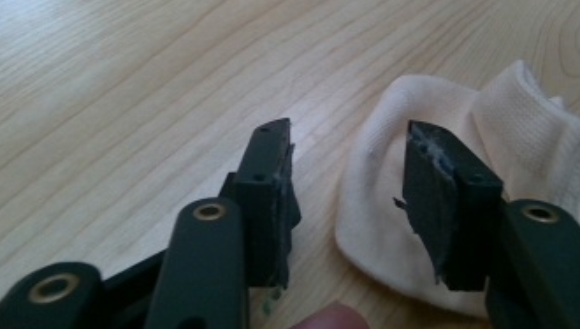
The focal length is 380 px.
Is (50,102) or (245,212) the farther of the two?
(50,102)

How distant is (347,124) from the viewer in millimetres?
130

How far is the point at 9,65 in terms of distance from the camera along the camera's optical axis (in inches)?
4.75

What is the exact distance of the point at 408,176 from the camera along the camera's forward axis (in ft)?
0.312

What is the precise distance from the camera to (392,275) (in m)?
0.103

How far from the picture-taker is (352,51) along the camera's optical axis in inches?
5.79

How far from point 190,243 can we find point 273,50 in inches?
3.80

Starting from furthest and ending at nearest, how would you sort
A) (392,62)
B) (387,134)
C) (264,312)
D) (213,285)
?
(392,62)
(387,134)
(264,312)
(213,285)

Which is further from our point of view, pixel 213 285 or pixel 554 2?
pixel 554 2

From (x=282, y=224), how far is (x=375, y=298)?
0.151 feet

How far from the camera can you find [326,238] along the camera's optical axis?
10.9 centimetres

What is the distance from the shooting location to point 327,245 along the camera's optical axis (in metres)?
0.109

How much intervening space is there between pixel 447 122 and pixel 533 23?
0.099m

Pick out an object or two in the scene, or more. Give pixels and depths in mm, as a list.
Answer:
- sock (508, 136): 112 mm

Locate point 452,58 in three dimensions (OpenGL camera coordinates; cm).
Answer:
(6.8, 4.4, -15.4)

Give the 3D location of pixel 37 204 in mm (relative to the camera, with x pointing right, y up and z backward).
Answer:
(-66, -10, -103)

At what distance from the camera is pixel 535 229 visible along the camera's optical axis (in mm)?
61

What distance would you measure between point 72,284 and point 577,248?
76 millimetres
